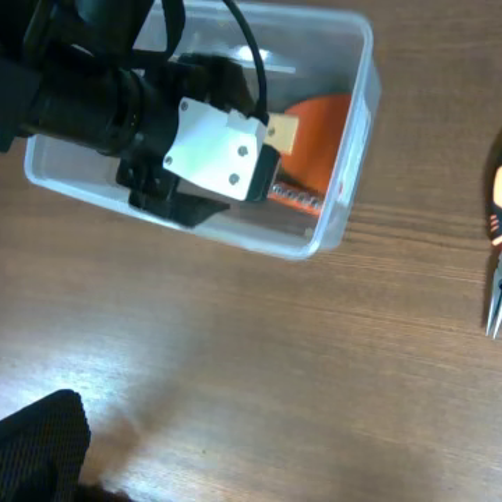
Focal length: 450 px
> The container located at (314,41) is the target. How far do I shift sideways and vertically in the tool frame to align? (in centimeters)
To line the gripper up with the container located at (314,41) in its own frame, it should move 0.7 centimeters to the right and 7.3 centimeters up.
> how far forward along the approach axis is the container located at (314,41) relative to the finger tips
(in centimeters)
The axial distance from the jaws to the container located at (314,41) is 33.7 centimeters.
